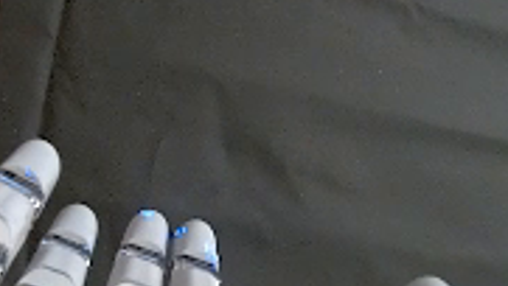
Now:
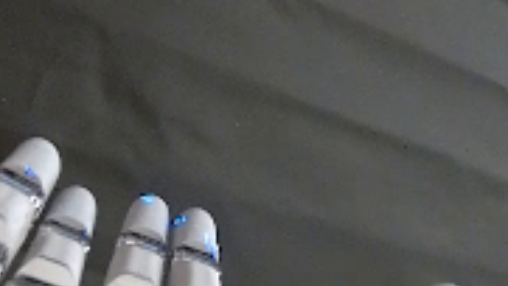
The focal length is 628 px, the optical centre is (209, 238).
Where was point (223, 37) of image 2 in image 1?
[348, 71]
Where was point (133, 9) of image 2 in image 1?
[248, 56]
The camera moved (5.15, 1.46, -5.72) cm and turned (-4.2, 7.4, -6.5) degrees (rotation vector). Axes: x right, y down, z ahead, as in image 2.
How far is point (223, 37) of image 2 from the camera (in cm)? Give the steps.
Match in image 1: (348, 71)
Lens distortion: small, but non-square pixels can throw off triangulation
Depth: about 57.7 cm
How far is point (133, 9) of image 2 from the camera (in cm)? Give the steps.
Match in image 1: (248, 56)
Lens distortion: small, but non-square pixels can throw off triangulation
Depth: about 55.3 cm
